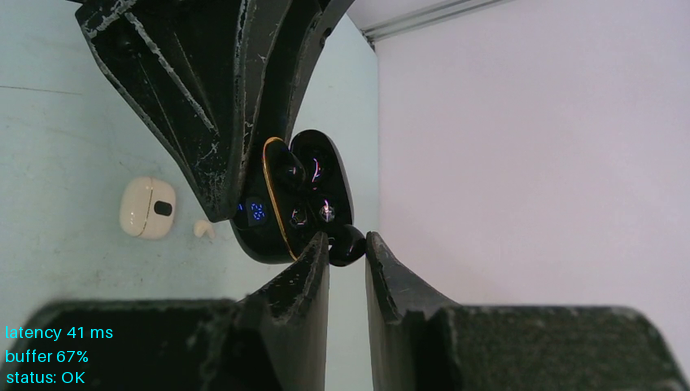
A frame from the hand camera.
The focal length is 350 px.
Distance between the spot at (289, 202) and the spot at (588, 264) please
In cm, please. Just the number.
66.7

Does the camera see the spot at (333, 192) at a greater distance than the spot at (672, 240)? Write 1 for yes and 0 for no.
0

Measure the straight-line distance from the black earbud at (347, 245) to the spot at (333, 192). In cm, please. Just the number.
2.6

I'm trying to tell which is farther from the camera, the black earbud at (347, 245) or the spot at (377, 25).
spot at (377, 25)

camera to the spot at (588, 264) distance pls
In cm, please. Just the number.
61.8

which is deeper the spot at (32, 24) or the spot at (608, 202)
spot at (608, 202)

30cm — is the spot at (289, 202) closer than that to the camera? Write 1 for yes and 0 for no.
1

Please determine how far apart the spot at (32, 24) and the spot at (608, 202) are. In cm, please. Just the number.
80.1

